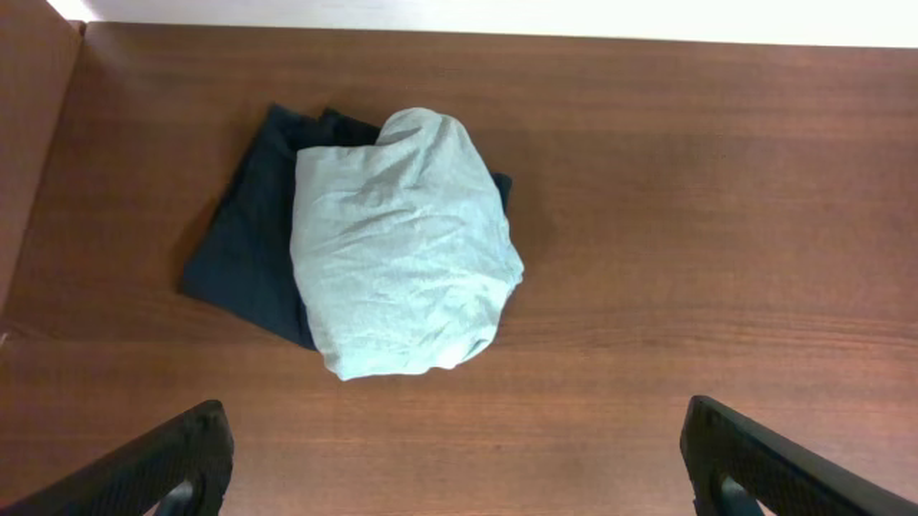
how far sideways is the navy garment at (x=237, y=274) from the tool tip
Use centimetres. Roughly is fine. Count right as positive.
-23
Compute the distance along the gripper's forward axis from the finger tips to the navy garment. Use centimetres. Roughly is fine.
35
